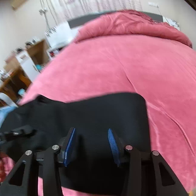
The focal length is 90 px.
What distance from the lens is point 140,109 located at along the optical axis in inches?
6.11

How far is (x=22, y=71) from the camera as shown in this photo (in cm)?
105.2

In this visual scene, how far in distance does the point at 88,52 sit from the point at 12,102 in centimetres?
87.1

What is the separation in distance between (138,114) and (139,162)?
107 millimetres

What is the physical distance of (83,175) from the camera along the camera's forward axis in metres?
0.10

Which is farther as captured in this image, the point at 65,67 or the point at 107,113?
the point at 65,67

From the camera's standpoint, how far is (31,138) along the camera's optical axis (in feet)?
0.51

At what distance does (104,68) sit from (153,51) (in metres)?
0.36

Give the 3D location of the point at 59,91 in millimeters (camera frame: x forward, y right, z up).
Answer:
(316, -138, 24)

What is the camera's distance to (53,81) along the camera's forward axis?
387 millimetres

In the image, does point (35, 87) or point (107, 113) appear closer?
point (107, 113)

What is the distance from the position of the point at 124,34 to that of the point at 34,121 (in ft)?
3.64

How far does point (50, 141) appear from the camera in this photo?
147mm

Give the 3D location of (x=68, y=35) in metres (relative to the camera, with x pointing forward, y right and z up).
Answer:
(1.469, -0.561, 1.247)

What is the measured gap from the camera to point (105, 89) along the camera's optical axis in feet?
0.89

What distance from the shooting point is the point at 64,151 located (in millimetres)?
65

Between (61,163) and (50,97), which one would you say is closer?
(61,163)
